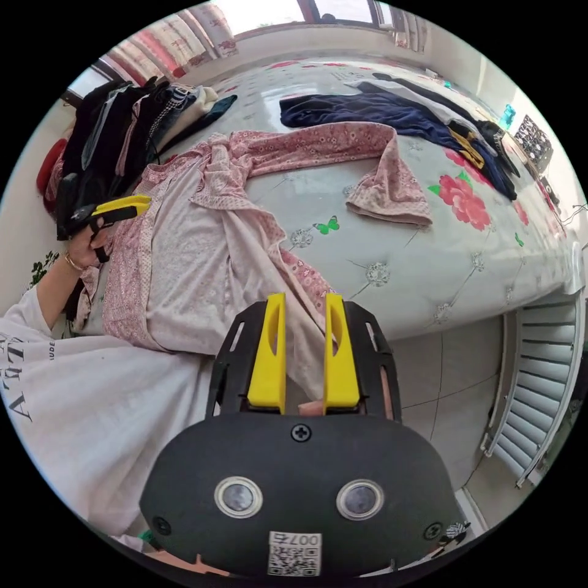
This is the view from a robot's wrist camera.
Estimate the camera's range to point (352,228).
The camera is 22.0 centimetres from point (352,228).

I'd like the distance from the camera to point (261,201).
That's 25.6 centimetres.

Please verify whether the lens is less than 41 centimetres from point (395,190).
Yes.

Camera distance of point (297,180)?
Somewhere near 24.8 centimetres.

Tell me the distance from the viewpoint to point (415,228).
Estimated at 19.9 centimetres.

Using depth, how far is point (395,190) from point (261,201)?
approx 21.4 centimetres

